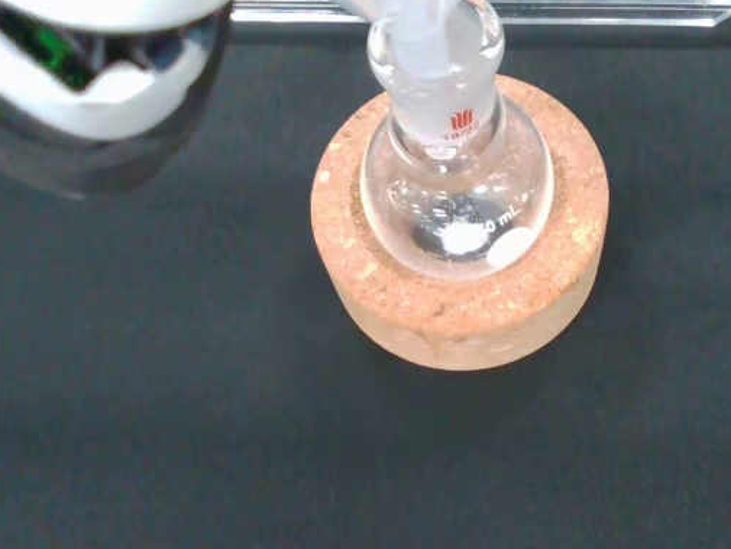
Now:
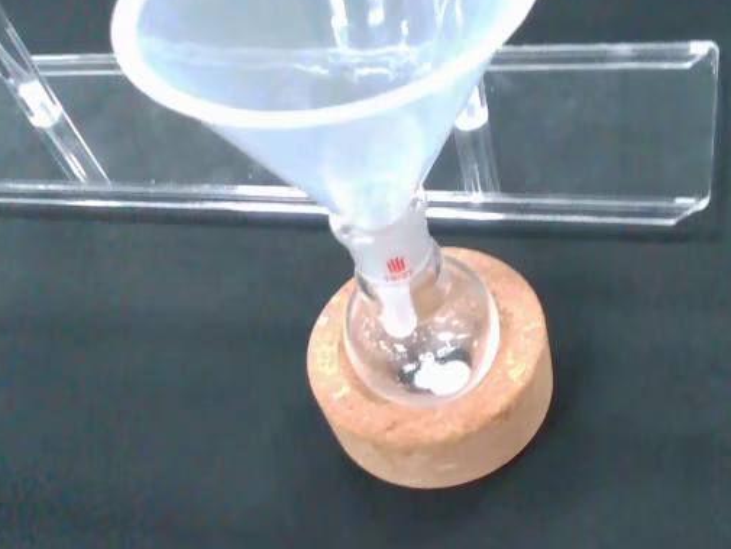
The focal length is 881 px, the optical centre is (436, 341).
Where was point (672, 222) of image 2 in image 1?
[712, 23]
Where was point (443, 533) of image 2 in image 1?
[497, 421]
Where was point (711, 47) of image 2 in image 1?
out of view
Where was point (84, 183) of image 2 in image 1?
out of view
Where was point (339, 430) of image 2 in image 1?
[364, 313]
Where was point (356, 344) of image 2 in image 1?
[379, 207]
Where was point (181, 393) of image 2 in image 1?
[138, 269]
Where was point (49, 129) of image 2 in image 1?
out of view
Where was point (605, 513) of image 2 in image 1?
[678, 383]
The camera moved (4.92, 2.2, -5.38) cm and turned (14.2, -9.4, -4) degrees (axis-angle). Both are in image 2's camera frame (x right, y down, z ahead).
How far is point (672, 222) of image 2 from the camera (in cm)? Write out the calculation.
Same point in image 1: (712, 23)
Lens distortion: small
Corrected for the turn = (712, 23) rotated by (-14.2, 9.4, 4) degrees = (876, 266)
Shift in x = 876 - 672 = 204 px
Pixels from centre = 876 - 436 = 440 px
Depth = (focal length × move right - pixels from centre × move ahead) / shift = (881 × 4.92 - 440 × (-5.38)) / 204 = (4334.52 - (-2367.2)) / 204 = 6701.72 / 204 = 32.9 cm
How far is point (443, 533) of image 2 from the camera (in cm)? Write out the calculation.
Same point in image 1: (497, 421)
Lens distortion: small
Corrected for the turn = (497, 421) rotated by (-14.2, 9.4, 4) degrees = (639, 666)
Shift in x = 639 - 443 = 196 px
Pixels from centre = 639 - 436 = 203 px
Depth = (focal length × move right - pixels from centre × move ahead) / shift = (881 × 4.92 - 203 × (-5.38)) / 196 = (4334.52 - (-1092.14)) / 196 = 5426.66 / 196 = 27.7 cm
